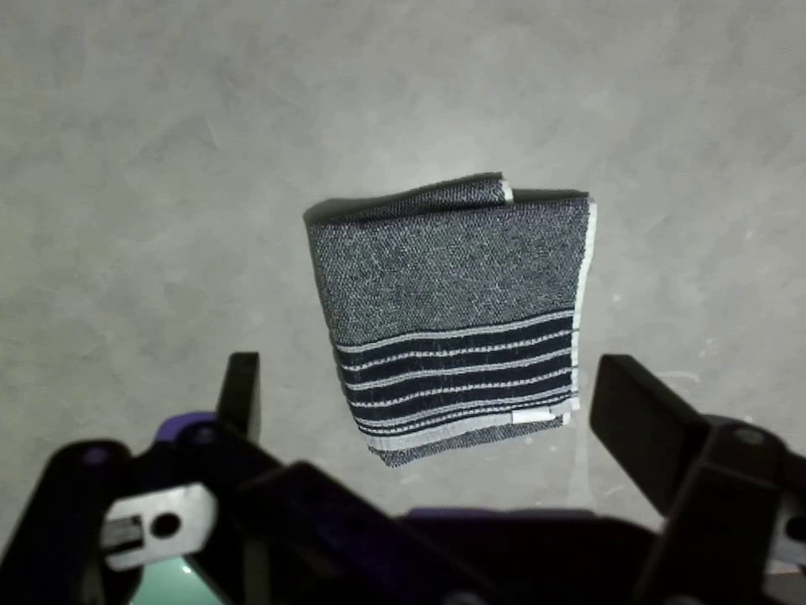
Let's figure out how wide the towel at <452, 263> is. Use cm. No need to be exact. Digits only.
23
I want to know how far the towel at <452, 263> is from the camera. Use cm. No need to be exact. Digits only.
53
